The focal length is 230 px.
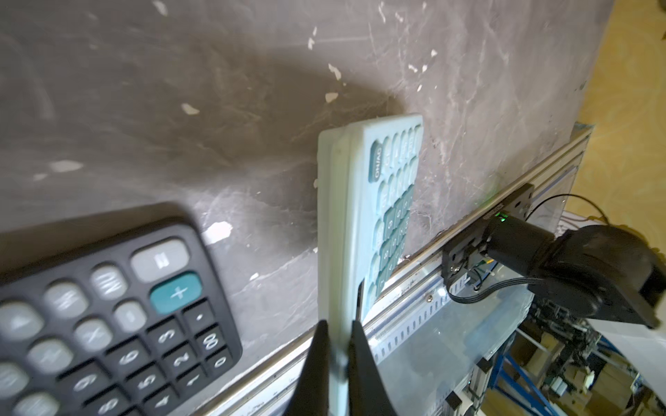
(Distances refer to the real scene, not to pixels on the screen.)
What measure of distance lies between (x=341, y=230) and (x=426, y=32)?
174 mm

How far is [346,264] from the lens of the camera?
0.079 m

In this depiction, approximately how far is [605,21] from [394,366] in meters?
0.545

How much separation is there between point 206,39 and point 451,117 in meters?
0.206

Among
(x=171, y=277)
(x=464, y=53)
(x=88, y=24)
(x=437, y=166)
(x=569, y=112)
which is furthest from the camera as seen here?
(x=569, y=112)

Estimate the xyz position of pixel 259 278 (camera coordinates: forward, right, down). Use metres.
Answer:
(0.173, -0.056, 0.053)

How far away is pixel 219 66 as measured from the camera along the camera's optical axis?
0.384ft

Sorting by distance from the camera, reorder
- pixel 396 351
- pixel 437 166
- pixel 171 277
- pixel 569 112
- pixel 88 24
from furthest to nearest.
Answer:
1. pixel 569 112
2. pixel 396 351
3. pixel 437 166
4. pixel 171 277
5. pixel 88 24

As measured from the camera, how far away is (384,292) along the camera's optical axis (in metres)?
0.263

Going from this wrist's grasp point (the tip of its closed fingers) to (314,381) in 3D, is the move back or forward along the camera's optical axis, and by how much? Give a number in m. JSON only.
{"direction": "back", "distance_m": 0.031}

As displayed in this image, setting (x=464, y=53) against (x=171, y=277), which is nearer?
(x=171, y=277)

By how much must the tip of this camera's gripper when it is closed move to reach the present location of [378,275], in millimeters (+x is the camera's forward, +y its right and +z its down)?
(31, 24, -13)

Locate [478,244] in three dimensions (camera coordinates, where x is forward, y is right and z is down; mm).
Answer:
(324, 201, 55)

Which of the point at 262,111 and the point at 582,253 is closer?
the point at 262,111

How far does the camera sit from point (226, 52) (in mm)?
116

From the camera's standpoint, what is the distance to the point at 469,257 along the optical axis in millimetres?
307

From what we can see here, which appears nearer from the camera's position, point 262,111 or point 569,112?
point 262,111

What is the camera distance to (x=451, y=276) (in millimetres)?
308

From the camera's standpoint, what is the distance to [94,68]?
3.77 inches

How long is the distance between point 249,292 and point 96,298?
0.084 metres

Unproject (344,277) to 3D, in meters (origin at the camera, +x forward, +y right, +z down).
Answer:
(0.080, 0.003, 0.024)

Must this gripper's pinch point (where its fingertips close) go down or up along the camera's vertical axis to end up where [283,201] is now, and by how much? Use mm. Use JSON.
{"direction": "up", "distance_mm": 51}

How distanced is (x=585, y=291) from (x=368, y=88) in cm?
27.9

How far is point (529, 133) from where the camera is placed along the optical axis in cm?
31.9

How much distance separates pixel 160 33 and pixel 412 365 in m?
0.468

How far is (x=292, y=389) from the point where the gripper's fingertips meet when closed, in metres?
0.198

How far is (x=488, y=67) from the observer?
0.225m
